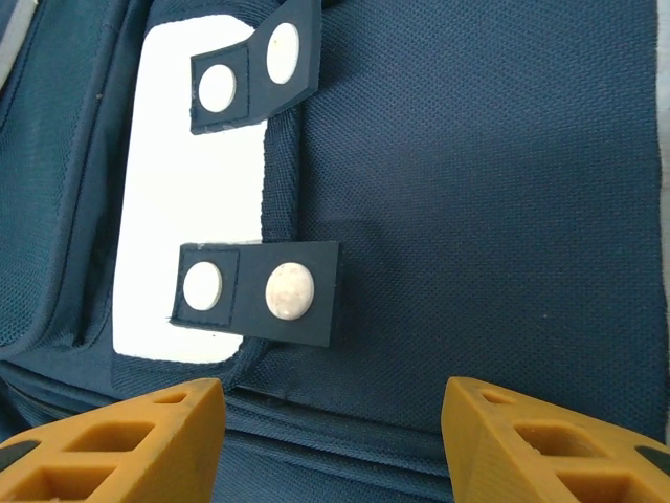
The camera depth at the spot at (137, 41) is 15.3 cm.
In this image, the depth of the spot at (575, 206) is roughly 8.7 cm.
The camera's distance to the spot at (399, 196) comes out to 10.6 cm.
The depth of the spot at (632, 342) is 8.1 cm.
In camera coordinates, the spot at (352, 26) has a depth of 11.4 cm.
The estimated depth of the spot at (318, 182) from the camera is 11.5 cm.
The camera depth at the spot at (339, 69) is 11.5 cm.
